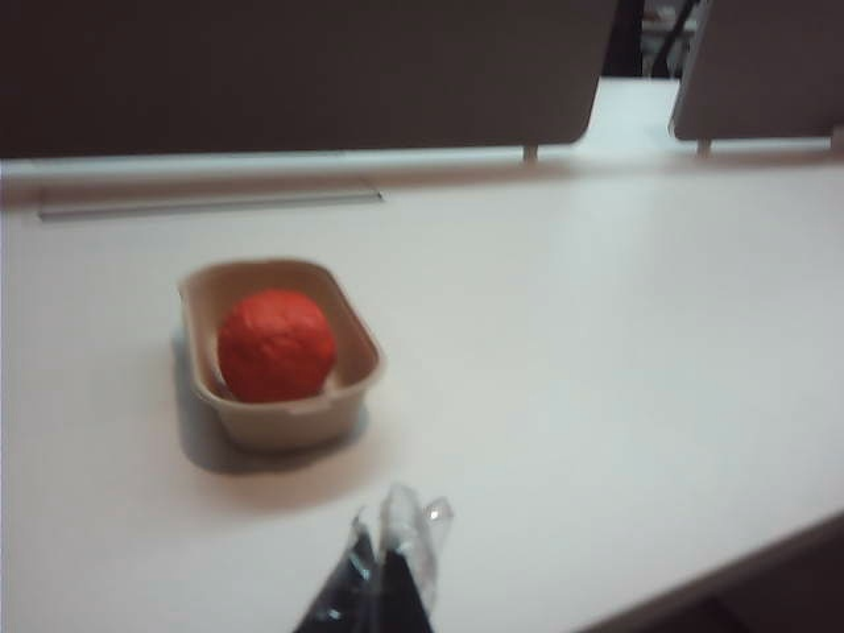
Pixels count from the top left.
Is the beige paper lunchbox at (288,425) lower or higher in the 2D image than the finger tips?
The beige paper lunchbox at (288,425) is higher in the 2D image.
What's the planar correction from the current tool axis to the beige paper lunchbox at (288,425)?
Aligning the claw with the beige paper lunchbox at (288,425) in the end effector's frame takes 7.6 centimeters left and 14.1 centimeters down.
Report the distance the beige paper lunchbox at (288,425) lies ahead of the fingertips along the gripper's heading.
The beige paper lunchbox at (288,425) is 20.5 centimeters ahead.
